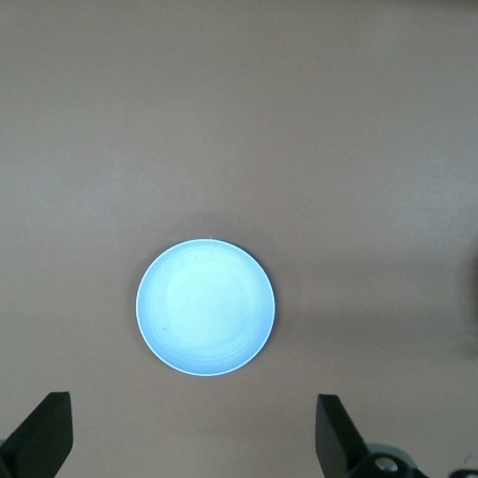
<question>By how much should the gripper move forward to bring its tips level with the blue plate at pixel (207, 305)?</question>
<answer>Along the gripper's pointing direction, the blue plate lies ahead of the fingertips by 0.443 m.</answer>
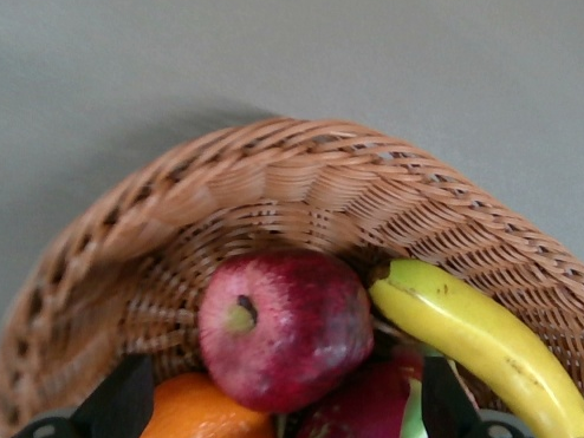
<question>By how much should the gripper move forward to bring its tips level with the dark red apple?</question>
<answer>Along the gripper's pointing direction, the dark red apple lies ahead of the fingertips by 0.015 m.</answer>
